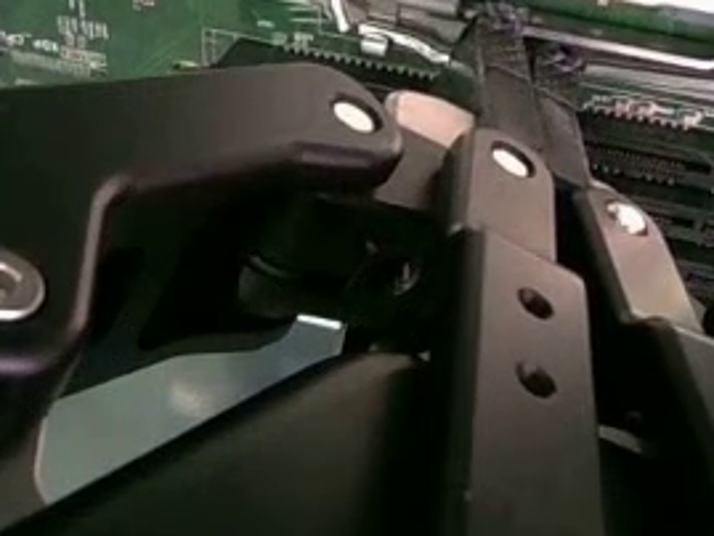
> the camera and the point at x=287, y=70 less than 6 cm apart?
Nope
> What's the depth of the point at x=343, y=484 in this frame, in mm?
Around 76 mm
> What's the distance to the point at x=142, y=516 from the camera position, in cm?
Around 6.7 cm
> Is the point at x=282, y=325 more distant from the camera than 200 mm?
Nope
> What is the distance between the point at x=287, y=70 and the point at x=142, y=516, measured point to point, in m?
Around 0.056 m
